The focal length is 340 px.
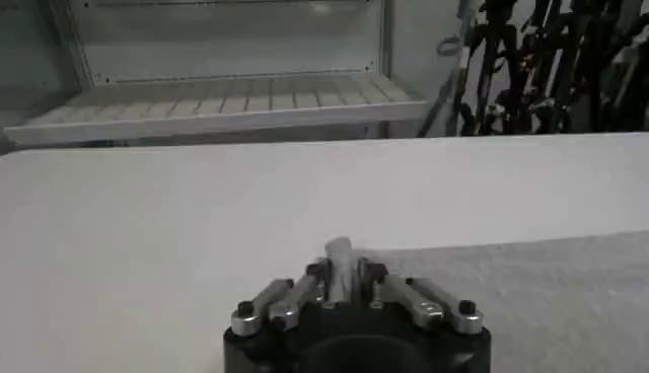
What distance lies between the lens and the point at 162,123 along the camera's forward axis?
2.327 feet

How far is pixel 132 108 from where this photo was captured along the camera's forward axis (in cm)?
76.1

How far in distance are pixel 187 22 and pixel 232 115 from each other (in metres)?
0.456

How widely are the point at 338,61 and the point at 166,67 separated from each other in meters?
0.527

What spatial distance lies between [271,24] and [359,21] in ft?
0.887

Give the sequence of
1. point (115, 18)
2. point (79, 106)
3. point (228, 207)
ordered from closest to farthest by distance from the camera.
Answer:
1. point (228, 207)
2. point (79, 106)
3. point (115, 18)

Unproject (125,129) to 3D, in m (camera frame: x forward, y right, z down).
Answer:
(0.702, -0.423, -0.130)

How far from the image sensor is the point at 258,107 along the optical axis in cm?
75.3

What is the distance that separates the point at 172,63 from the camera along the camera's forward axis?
1.008m

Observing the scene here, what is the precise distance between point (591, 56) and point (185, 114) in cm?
121.3

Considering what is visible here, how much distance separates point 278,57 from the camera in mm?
1045

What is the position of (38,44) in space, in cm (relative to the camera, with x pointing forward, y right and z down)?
(84.5, -72.9, -37.3)

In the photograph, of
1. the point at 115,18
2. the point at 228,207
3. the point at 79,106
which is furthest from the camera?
the point at 115,18

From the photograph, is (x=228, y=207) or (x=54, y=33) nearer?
(x=228, y=207)

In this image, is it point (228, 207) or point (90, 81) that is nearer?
point (228, 207)

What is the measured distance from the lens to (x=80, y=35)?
0.940 m

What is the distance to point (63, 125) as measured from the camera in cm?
69.0

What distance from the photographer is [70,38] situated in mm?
934

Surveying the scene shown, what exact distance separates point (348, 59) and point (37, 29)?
837 millimetres

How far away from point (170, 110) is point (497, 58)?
0.856 m

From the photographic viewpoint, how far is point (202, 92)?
859 mm

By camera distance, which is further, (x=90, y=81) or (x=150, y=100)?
(x=90, y=81)

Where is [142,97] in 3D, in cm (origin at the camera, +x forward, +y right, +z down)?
(83.3, -45.9, -23.3)
